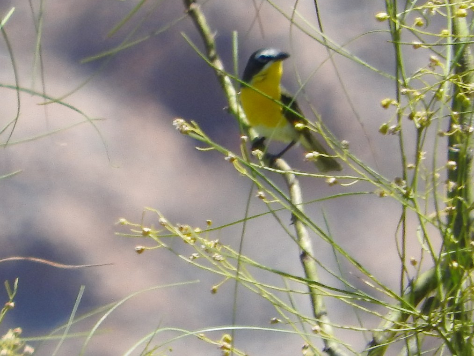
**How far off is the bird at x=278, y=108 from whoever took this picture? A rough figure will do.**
roughly 89 centimetres

